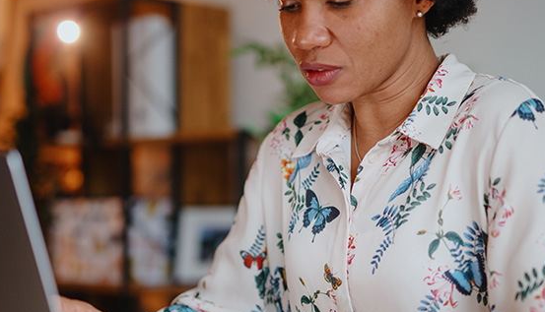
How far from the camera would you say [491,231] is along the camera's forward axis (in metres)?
0.86

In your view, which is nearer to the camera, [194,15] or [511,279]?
[511,279]

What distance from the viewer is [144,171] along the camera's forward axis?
3.07 m

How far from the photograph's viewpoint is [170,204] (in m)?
2.73

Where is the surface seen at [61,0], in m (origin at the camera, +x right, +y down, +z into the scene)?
(-1.08, -0.80, 3.62)

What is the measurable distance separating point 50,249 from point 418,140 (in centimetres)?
262

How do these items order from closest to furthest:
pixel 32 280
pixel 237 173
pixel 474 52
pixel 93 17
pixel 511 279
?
pixel 32 280
pixel 511 279
pixel 474 52
pixel 237 173
pixel 93 17

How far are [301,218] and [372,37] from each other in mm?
328

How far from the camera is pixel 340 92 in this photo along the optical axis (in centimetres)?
105

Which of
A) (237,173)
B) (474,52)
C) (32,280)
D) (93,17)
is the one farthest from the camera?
(93,17)

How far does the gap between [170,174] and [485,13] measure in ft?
4.83

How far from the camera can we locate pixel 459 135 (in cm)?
97

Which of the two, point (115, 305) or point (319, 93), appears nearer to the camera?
point (319, 93)

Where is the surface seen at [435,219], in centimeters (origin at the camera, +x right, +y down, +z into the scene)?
(23, 9, 95)

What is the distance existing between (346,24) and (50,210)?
2.56 m

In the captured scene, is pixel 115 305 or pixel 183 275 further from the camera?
pixel 115 305

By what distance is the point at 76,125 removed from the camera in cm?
315

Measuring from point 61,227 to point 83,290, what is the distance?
1.09ft

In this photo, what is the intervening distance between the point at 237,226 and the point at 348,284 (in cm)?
32

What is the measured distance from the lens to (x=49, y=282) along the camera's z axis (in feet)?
2.01

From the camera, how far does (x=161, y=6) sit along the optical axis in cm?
273

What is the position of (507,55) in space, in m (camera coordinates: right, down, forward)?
(0.68, -0.29, 1.97)

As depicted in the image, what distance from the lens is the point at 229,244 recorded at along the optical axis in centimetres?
128
